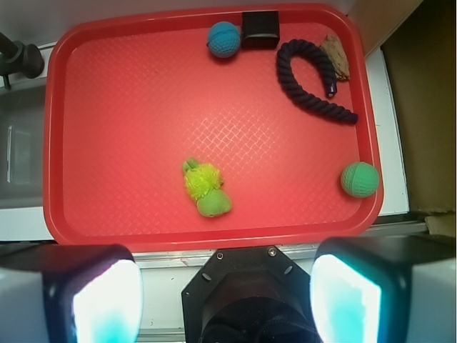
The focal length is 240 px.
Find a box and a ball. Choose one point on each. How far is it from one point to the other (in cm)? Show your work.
Box: pixel (259, 31), depth: about 29.4 cm
Ball: pixel (224, 39), depth: about 28.6 cm
Difference across the image: about 4.8 cm
Depth difference = 29.4 - 28.6 = 0.8 cm
Total distance = sqrt(difference across the image^2 + depth difference^2) = sqrt(4.8^2 + 0.8^2) = 4.9 cm
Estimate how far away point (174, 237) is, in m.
0.282
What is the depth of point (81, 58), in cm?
31.8
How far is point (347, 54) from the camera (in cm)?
29.8
